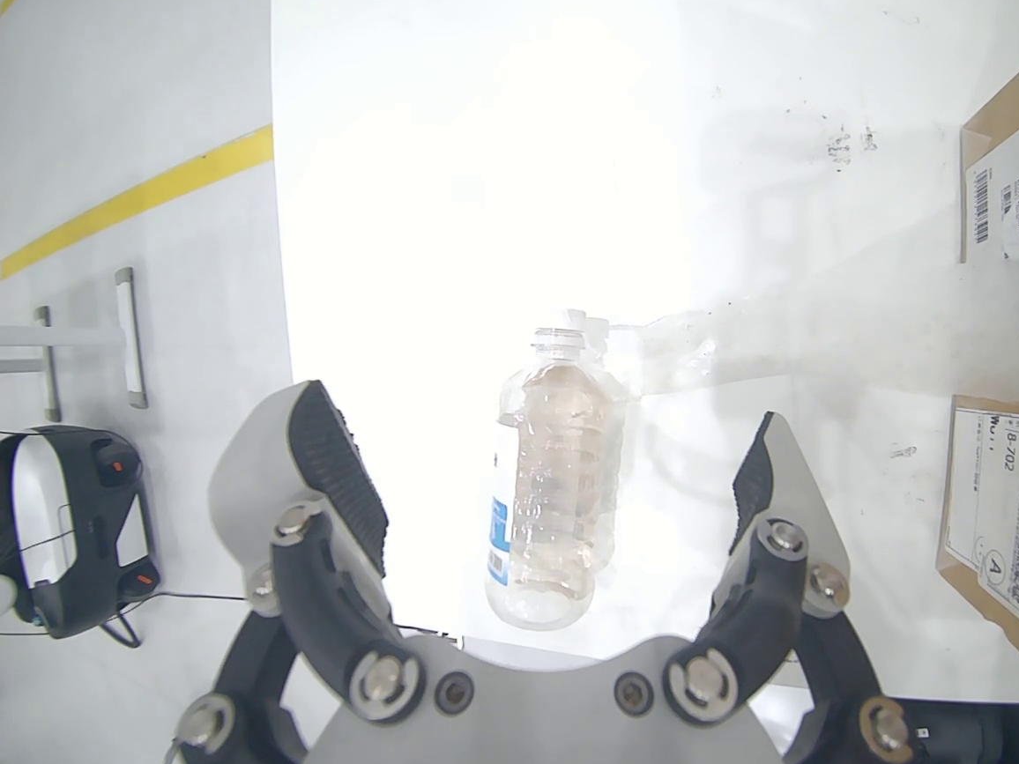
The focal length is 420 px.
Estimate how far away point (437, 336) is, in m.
0.30
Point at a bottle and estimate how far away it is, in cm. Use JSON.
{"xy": [597, 329], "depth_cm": 26.7}
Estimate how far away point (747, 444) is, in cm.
24.6
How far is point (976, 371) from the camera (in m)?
0.21
